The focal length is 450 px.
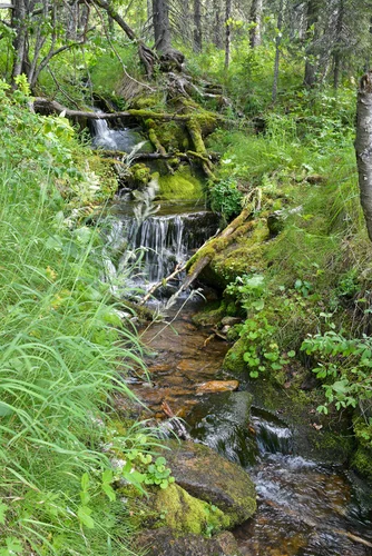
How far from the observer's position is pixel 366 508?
3273 millimetres

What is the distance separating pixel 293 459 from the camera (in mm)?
3735

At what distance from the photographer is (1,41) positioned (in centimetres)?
895

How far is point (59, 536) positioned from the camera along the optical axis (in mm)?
1611

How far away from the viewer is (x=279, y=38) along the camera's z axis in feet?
33.0

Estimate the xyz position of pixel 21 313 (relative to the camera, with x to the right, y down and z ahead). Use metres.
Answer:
(-0.75, 0.16, 2.03)

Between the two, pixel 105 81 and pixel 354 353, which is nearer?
pixel 354 353

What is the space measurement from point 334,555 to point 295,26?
17.2 metres

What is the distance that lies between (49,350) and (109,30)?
12.8 feet

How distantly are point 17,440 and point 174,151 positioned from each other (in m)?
9.26

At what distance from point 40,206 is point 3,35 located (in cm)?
286

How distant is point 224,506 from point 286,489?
2.48ft

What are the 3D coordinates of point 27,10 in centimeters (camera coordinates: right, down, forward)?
(-203, -342, 582)

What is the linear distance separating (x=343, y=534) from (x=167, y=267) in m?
4.84

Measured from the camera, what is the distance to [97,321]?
2211 mm

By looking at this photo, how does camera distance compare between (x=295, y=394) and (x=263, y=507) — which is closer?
(x=263, y=507)

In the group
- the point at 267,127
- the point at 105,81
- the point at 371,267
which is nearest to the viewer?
the point at 371,267

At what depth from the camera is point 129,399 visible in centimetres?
349

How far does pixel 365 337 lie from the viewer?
332 cm

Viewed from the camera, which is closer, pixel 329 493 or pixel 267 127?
pixel 329 493

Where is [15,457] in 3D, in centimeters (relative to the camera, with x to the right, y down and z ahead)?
(-65, 68, 167)

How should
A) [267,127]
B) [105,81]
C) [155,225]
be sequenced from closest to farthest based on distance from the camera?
[155,225], [267,127], [105,81]

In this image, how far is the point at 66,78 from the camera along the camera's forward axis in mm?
10568
